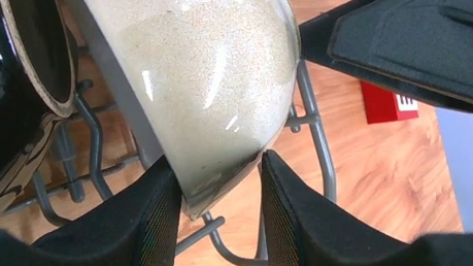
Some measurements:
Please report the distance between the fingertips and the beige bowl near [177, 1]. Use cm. It measures 5.6 cm.
